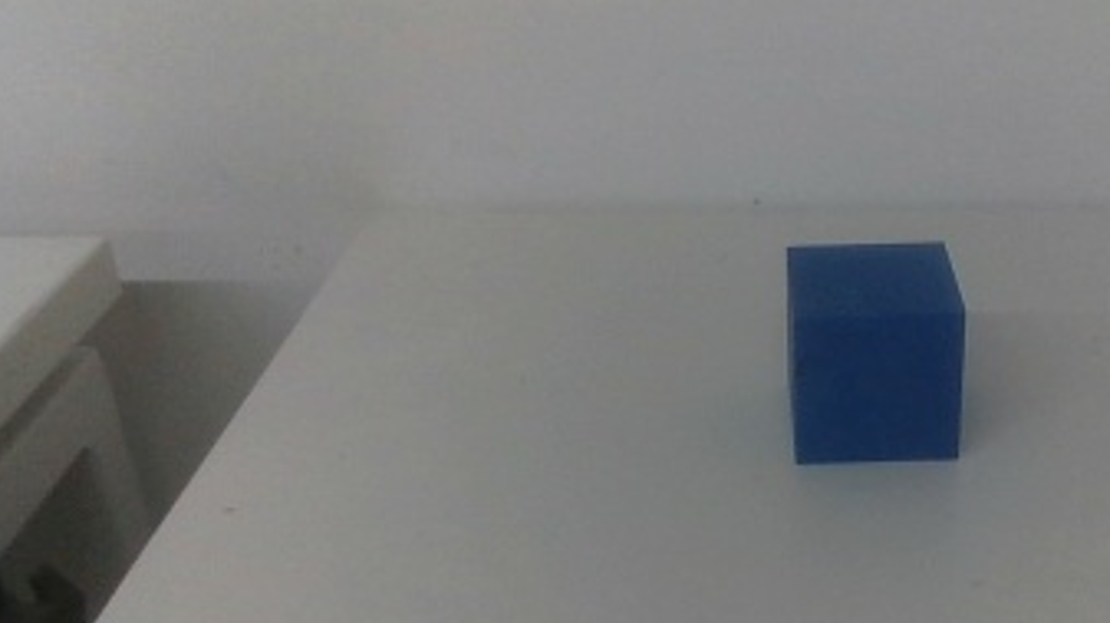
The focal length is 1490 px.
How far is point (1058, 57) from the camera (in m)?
0.59
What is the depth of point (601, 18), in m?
0.60
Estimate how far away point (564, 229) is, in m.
0.63
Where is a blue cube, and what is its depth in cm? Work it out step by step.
Pixel: (874, 291)
Edge pixels: (876, 245), (876, 459)
Size in pixels = 459 − 245 = 214 px
Physical size ≈ 6.6 cm
Distance = focal length × physical size ÷ size in pixels = 1490 × 6.6 ÷ 214 = 46.0 cm
